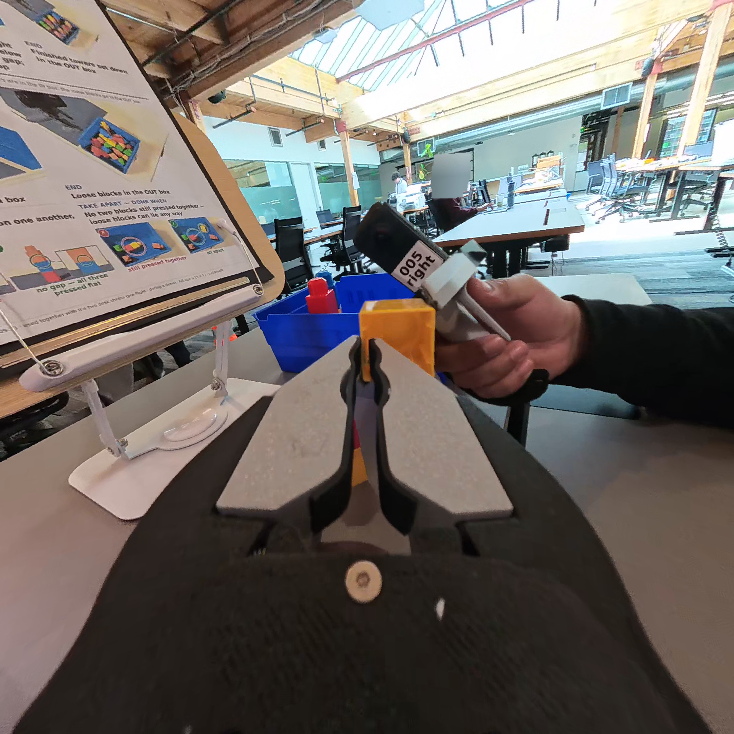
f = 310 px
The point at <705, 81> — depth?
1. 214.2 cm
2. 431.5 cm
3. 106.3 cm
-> 2
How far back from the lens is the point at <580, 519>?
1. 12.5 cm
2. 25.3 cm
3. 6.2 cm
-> 3
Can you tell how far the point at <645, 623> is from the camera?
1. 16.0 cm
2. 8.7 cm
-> 1
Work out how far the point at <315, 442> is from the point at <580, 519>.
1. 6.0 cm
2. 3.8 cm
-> 1
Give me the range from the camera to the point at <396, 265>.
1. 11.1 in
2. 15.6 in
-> 1
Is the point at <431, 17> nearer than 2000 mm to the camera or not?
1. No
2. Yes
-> 1
